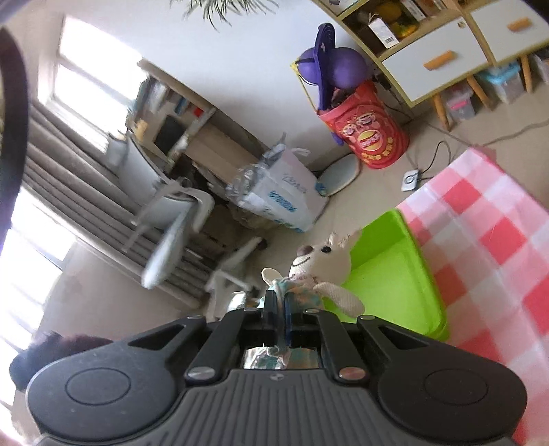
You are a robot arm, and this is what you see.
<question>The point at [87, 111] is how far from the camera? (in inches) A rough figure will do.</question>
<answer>Somewhere near 59 inches.</answer>
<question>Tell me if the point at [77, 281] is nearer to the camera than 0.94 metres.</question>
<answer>Nope</answer>
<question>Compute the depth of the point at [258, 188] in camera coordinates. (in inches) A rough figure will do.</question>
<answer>Roughly 44 inches from the viewpoint.</answer>
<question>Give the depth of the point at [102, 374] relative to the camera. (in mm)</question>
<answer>Depth: 46 millimetres.</answer>
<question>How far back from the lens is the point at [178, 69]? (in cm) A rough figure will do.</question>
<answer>Somewhere near 105 centimetres.</answer>
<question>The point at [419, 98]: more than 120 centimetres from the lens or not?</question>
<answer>Nope</answer>
